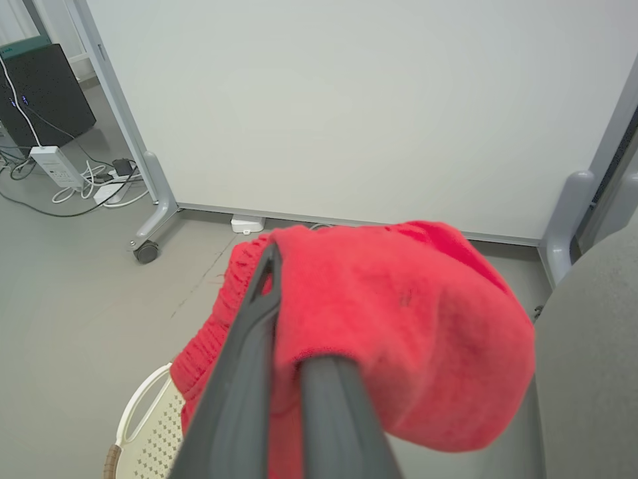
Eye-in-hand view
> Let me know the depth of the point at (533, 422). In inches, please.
Roughly 20.1 inches.
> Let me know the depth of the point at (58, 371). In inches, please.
Roughly 24.1 inches.
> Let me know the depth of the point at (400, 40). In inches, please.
Roughly 20.8 inches.
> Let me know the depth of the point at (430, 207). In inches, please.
Roughly 28.1 inches.
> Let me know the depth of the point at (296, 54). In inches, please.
Roughly 22.9 inches.
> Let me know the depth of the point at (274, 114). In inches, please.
Roughly 26.2 inches.
